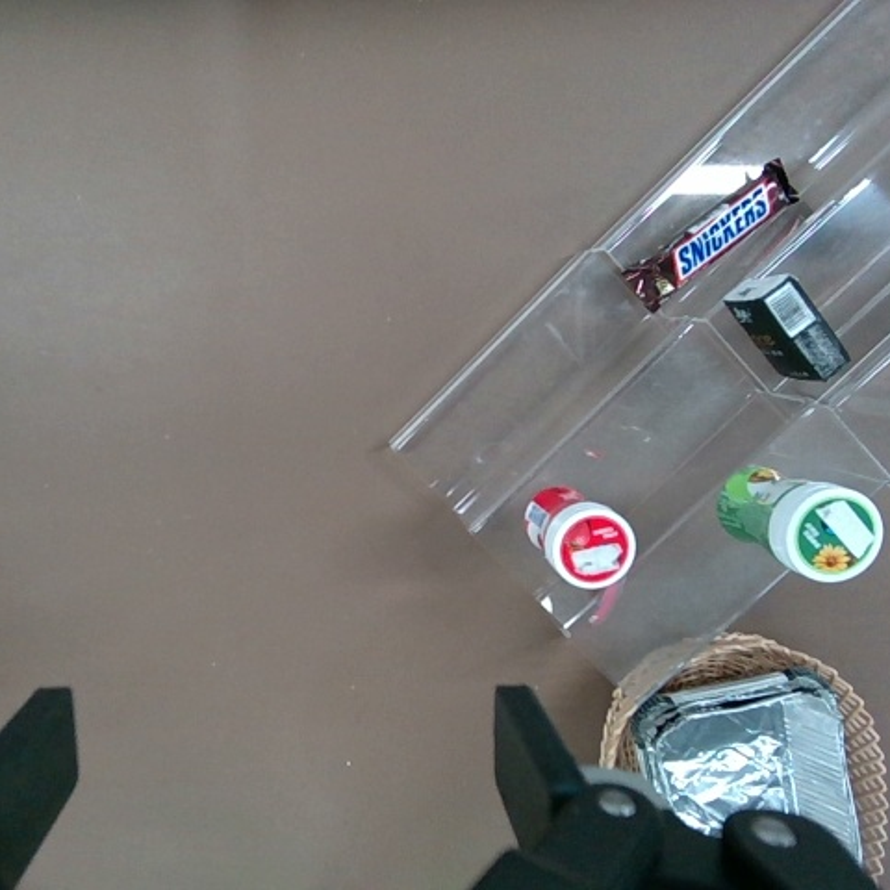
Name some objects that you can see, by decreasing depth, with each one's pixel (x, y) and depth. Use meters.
- chocolate bar: [735, 217], 0.519 m
- small black box: [775, 312], 0.462 m
- red and white container: [590, 546], 0.417 m

